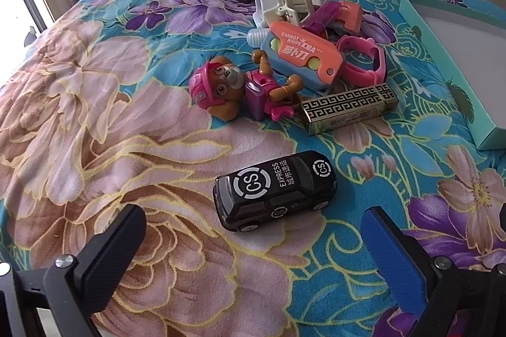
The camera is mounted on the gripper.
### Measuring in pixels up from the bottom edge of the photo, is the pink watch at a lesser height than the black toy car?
no

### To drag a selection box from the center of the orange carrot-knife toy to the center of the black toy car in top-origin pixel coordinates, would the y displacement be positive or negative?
positive

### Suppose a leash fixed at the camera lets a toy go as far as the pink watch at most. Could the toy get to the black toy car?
yes

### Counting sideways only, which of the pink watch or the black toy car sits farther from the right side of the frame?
the black toy car

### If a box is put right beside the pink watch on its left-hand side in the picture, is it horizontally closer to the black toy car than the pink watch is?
yes

